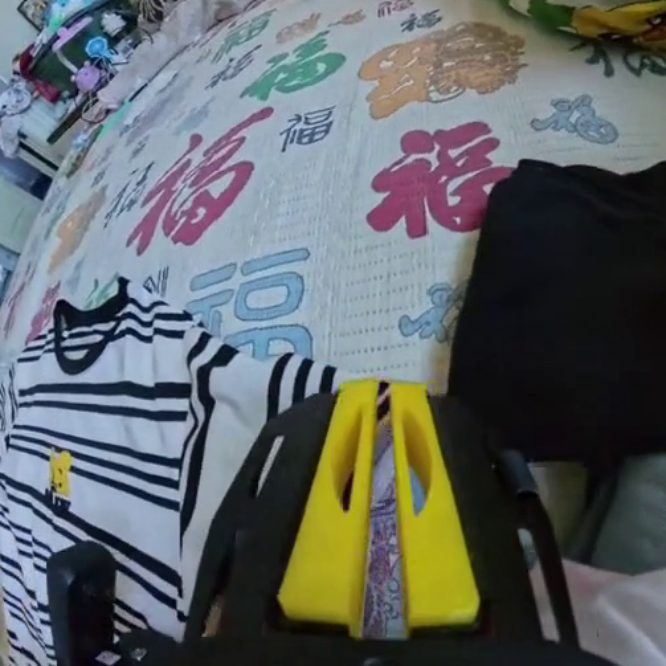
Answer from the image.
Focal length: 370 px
### ok so the spot at [531, 135] and the spot at [94, 437], which one is further away from the camera in this shot
A) the spot at [94, 437]
B) the spot at [531, 135]
A) the spot at [94, 437]

### Depth of the spot at [470, 583] from the viewer?
A) 3.3 centimetres
B) 5.3 centimetres
B) 5.3 centimetres

### How much farther off is the spot at [284, 101] than the spot at [129, 611]?
A) 17.8 centimetres
B) 29.9 centimetres
A) 17.8 centimetres

### The spot at [129, 461] vs the spot at [113, 172], which is nearer the lens?
A) the spot at [113, 172]
B) the spot at [129, 461]
B) the spot at [129, 461]

### Estimate the real-world distance between the spot at [113, 172] and the spot at [284, 101].
A) 79.3 centimetres
B) 137.6 centimetres
C) 45.7 centimetres
D) 238.7 centimetres
C) 45.7 centimetres

### What's the length of the vector from the spot at [129, 461] to the spot at [531, 135]?
A) 46.5 centimetres
B) 21.2 centimetres
A) 46.5 centimetres

### Straight-line distance, the spot at [129, 611] to the spot at [470, 583]?
A) 75.7 centimetres
B) 150.8 centimetres
C) 19.1 centimetres
D) 38.0 centimetres
D) 38.0 centimetres

